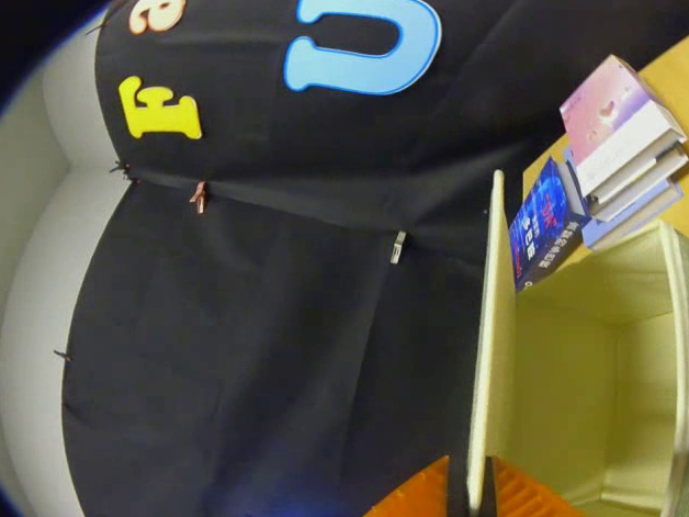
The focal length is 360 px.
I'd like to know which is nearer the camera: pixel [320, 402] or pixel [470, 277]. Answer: Pixel [320, 402].
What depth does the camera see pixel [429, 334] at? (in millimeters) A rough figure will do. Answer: About 944 millimeters.
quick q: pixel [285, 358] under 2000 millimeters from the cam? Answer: Yes.
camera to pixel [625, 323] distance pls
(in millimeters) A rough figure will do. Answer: About 311 millimeters.
